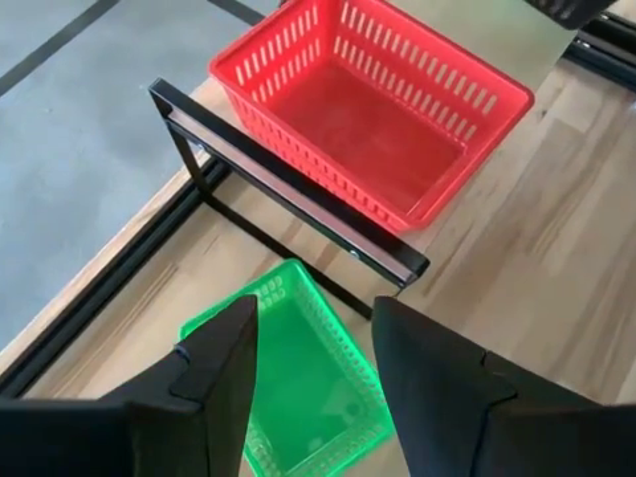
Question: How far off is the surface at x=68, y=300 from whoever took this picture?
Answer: 36.6 cm

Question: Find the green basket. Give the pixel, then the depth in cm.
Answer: x=301, y=378, 37.3 cm

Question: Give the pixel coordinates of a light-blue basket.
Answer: No light-blue basket visible

